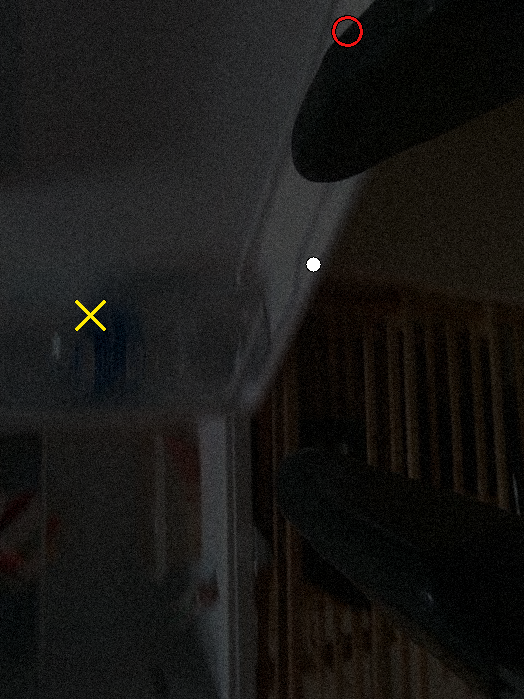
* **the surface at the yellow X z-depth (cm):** 30.9
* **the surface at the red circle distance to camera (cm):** 6.9
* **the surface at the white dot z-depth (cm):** 31.9
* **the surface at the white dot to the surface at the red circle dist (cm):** 25.0
